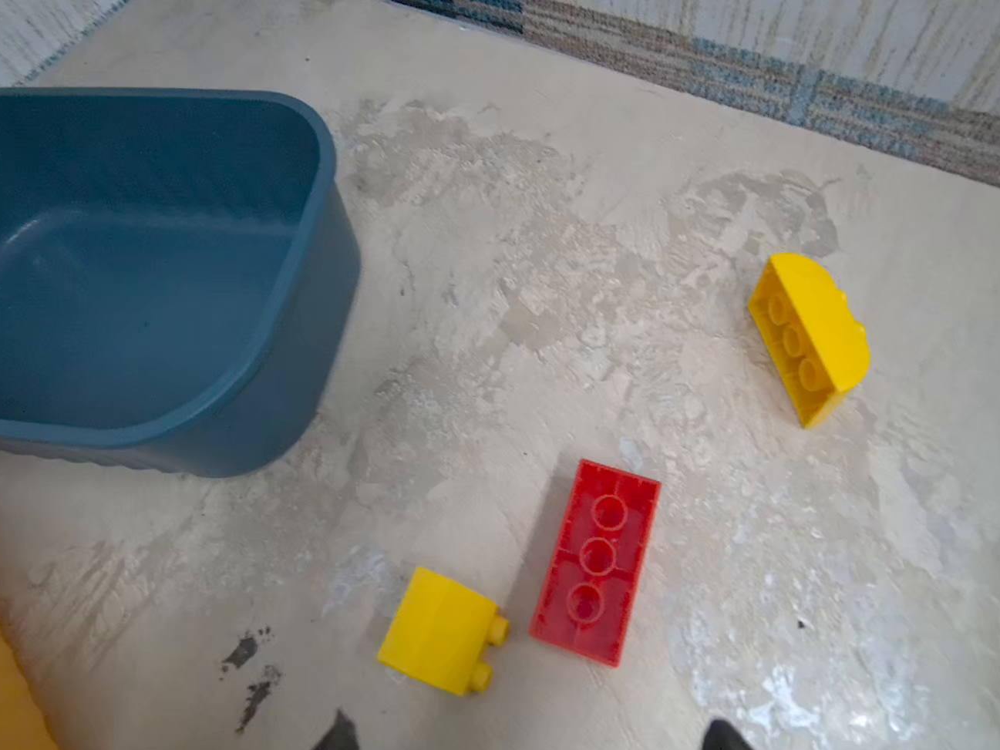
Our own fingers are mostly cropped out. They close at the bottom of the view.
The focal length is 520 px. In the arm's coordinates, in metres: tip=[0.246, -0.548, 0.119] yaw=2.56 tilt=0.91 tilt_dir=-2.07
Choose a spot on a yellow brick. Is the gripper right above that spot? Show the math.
Yellow brick: at (446, 624)
Going straight down, the gripper lands at: (552, 726)
Error right in the picture ≈ -0.034 m
Error up in the picture ≈ 0.030 m
Picture right, in the arm's axes = (cos(yaw), sin(yaw)) = (cos(2.56), sin(2.56)) = (-0.836, 0.549)
Picture up, in the arm's axes = (-sin(yaw), cos(yaw)) = (-0.549, -0.836)
Move = error right × picture right + error up × picture up = -0.034 × (-0.836, 0.549) + 0.030 × (-0.549, -0.836) = (0.012, -0.044) m
Target = tip + move = (0.246, -0.548) + (0.012, -0.044) = (0.258, -0.592) m
Length of the move = √(0.012² + (-0.044)²) = 0.046 m
Lined up (within 0.02 m)? 0.046 ≥ 0.02, so no
